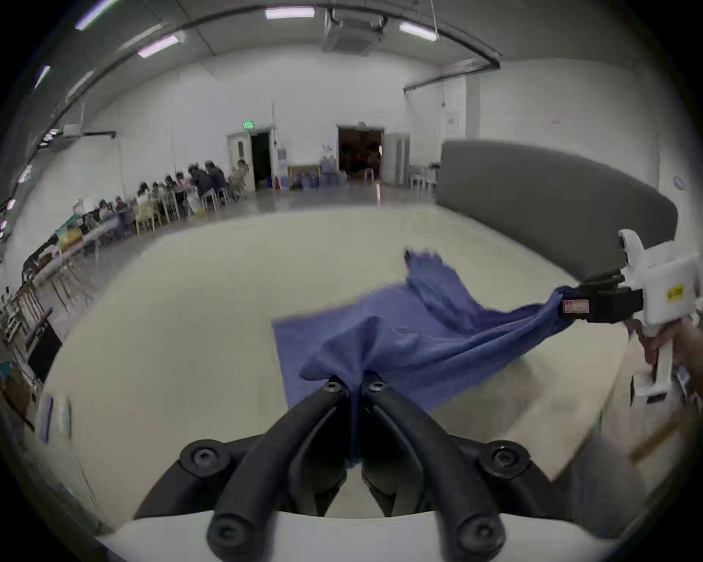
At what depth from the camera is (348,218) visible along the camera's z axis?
1029mm

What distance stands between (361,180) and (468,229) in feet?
22.753

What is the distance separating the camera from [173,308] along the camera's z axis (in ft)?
1.363

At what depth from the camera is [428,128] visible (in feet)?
20.245

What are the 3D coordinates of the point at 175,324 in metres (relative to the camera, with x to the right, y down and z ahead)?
(-0.414, 0.102, 0.367)

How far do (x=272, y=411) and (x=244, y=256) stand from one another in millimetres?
563

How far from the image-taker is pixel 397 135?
5.340 metres

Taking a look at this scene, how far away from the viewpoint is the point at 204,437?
18.5cm

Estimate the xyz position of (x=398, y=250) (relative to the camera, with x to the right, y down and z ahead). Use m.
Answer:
(0.156, -0.104, 0.688)

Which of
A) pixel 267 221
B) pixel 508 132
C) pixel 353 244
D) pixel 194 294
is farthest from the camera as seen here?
pixel 508 132

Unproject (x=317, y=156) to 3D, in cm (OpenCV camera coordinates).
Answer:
(-110.2, -402.9, 588.0)

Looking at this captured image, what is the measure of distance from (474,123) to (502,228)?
7749mm

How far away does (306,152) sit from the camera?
571.2 centimetres

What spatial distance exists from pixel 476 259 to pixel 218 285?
2.715ft

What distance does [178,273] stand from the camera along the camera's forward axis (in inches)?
22.51

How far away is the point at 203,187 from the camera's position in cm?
335.8

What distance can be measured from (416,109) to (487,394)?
344.29 inches

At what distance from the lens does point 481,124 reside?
5.142m

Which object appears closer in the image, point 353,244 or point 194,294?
point 194,294

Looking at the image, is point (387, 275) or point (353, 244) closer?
point (387, 275)

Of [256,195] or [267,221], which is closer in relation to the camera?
[267,221]

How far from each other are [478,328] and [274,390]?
372 millimetres

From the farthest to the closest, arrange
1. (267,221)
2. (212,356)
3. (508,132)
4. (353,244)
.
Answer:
(508,132), (267,221), (353,244), (212,356)
